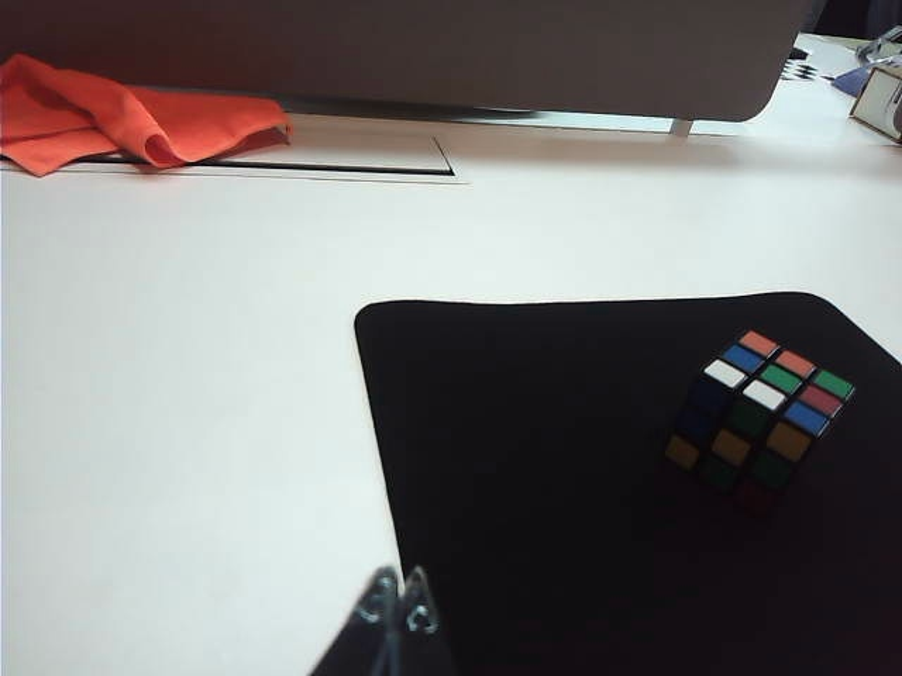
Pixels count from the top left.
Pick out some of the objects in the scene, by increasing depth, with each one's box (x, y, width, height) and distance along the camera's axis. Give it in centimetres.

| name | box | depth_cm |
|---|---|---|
| rubik's cube | [665, 331, 189, 182] | 29.8 |
| black mouse pad | [355, 293, 547, 383] | 31.3 |
| orange cloth | [0, 55, 289, 121] | 53.6 |
| black monitor | [0, 0, 810, 120] | 70.8 |

